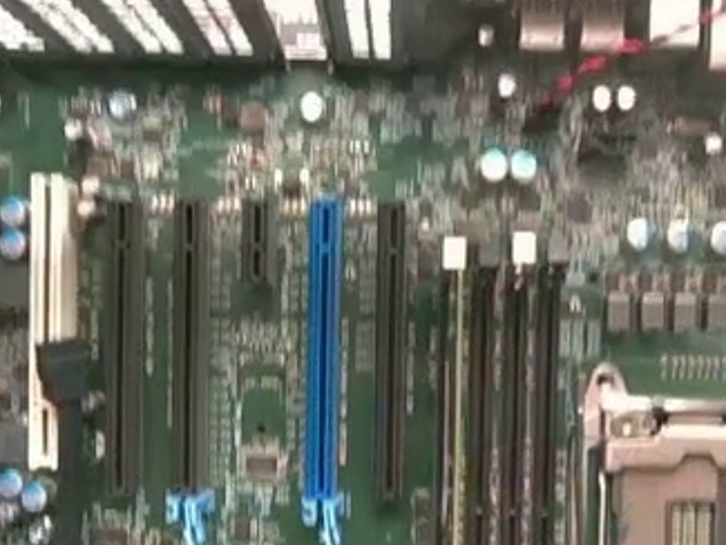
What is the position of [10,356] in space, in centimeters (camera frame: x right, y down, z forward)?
(-11.0, 2.7, 28.0)

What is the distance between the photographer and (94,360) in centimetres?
27.9

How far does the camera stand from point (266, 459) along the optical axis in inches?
10.80

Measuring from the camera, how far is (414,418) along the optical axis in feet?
0.898

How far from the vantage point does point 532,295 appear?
27.3cm

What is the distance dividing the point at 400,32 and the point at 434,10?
28 mm

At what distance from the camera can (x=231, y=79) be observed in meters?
0.284

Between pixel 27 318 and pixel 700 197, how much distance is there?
215mm

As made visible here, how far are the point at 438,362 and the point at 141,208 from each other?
104 millimetres

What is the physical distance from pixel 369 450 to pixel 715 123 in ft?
0.494

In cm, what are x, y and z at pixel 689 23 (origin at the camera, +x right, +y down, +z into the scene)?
(9.3, -7.0, 25.0)

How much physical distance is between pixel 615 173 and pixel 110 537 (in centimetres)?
19.6

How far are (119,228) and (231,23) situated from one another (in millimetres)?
70

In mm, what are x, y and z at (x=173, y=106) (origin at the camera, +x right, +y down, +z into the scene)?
(-59, -51, 284)

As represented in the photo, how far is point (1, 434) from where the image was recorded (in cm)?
27.5

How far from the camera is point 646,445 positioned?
0.868 feet

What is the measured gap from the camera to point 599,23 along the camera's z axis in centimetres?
26.4

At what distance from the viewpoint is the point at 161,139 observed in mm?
283
